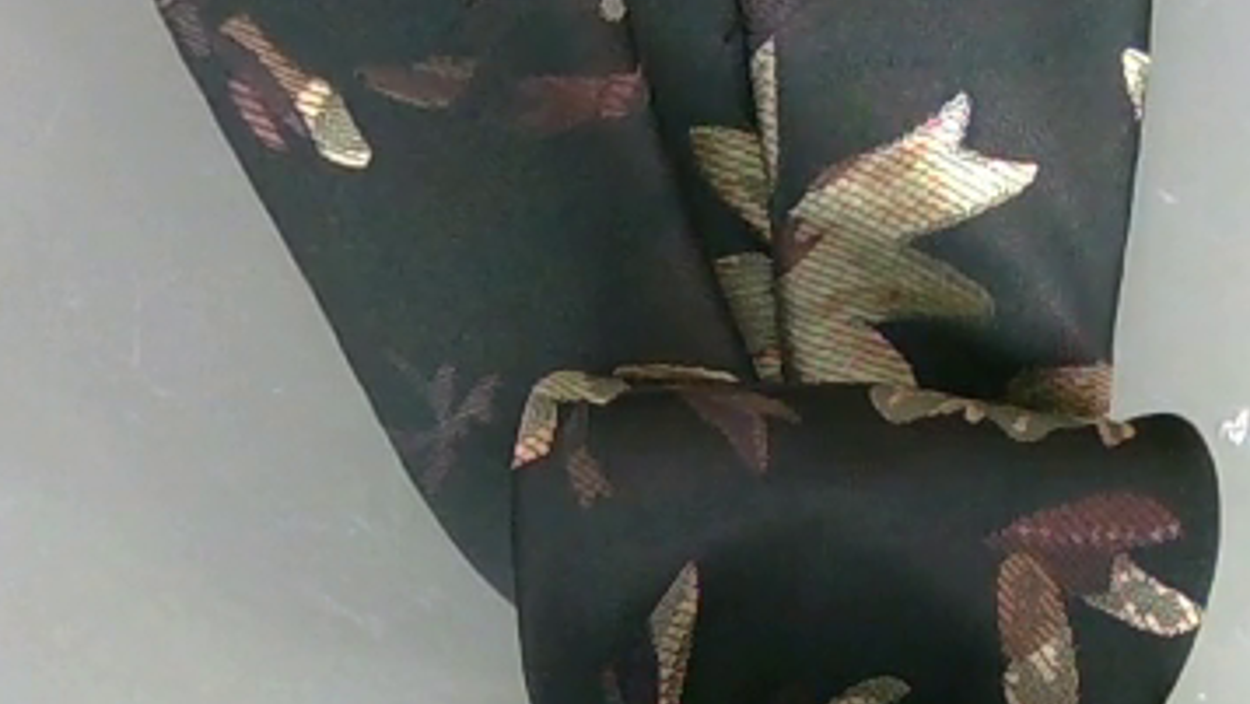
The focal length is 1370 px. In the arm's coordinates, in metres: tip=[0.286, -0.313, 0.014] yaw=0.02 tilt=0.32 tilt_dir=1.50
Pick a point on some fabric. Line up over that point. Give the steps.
Fabric: pixel (656, 12)
Where the gripper would land: (842, 661)
Error right in the picture ≈ -0.014 m
Error up in the picture ≈ 0.070 m
Picture right, in the arm's axes = (cos(yaw), sin(yaw)) = (cos(0.02), sin(0.02)) = (1.000, 0.020)
Picture up, in the arm's axes = (-sin(yaw), cos(yaw)) = (-0.020, 1.000)
Move = error right × picture right + error up × picture up = -0.014 × (1.000, 0.020) + 0.070 × (-0.020, 1.000) = (-0.015, 0.070) m
Goal = tip + move = (0.286, -0.313) + (-0.015, 0.070) = (0.271, -0.243) m
Length of the move = √((-0.015)² + 0.070²) = 0.072 m
Lined up before the move (within 0.02 m)? 0.072 ≥ 0.02, so no
